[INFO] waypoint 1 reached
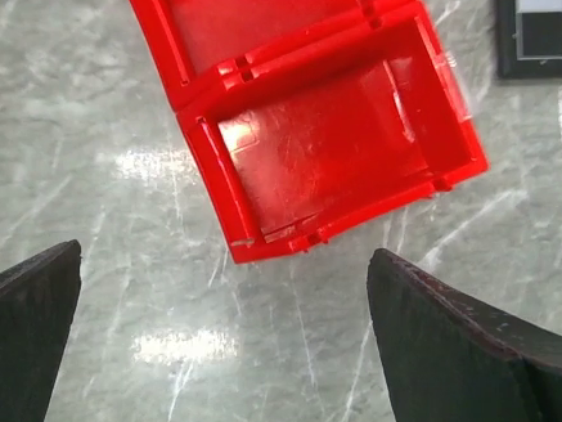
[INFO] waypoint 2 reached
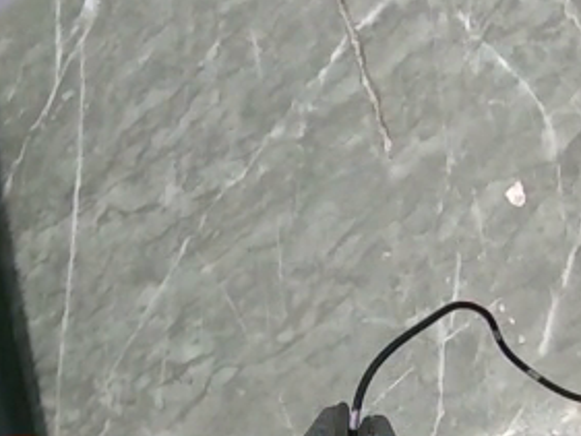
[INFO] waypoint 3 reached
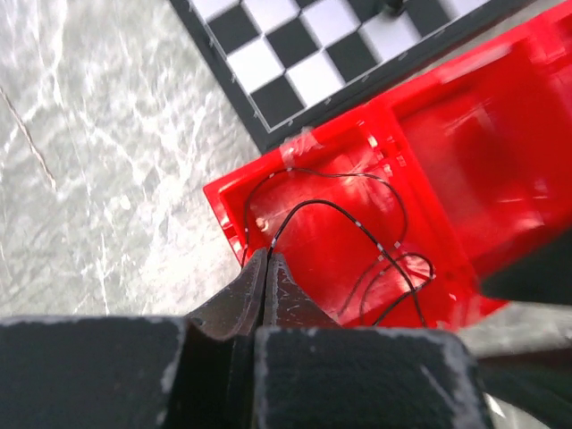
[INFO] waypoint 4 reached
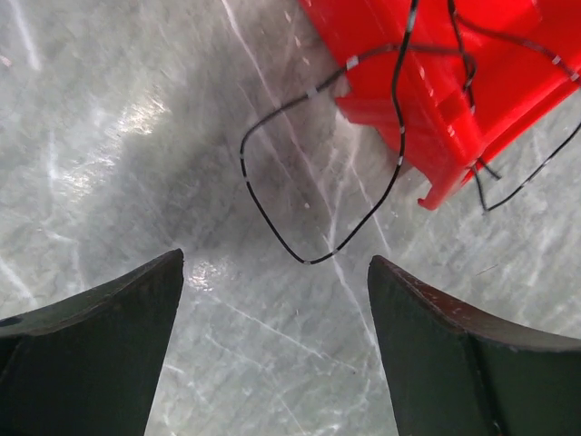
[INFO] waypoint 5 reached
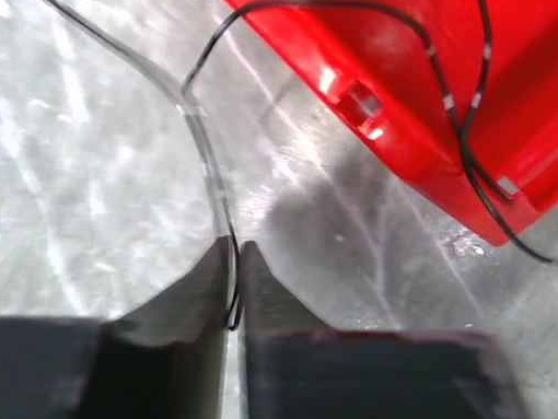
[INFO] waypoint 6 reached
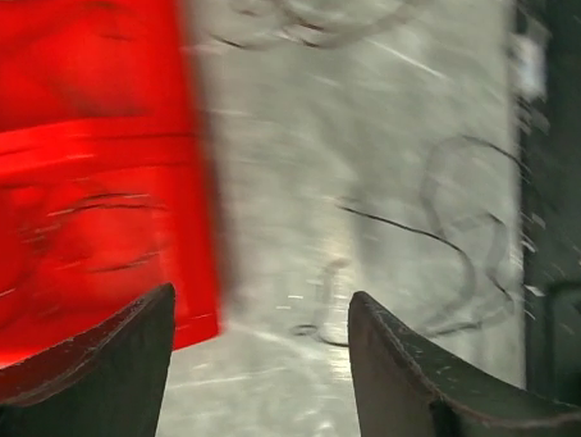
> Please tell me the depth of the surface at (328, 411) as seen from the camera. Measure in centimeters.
31.6 centimetres
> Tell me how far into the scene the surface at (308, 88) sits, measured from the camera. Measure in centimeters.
30.0 centimetres
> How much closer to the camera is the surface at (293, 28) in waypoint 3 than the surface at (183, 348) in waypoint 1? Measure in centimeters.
11.5 centimetres
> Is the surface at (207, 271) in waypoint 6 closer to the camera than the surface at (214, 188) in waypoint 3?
no
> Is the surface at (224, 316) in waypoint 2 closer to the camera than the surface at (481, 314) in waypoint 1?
no
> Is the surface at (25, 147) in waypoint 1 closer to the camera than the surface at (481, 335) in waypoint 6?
no
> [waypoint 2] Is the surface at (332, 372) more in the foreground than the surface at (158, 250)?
yes
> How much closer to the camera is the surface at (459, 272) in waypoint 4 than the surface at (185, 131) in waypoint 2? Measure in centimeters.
23.4 centimetres
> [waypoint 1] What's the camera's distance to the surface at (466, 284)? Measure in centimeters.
41.3 centimetres
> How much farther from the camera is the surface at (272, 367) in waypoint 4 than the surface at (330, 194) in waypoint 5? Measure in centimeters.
3.7 centimetres
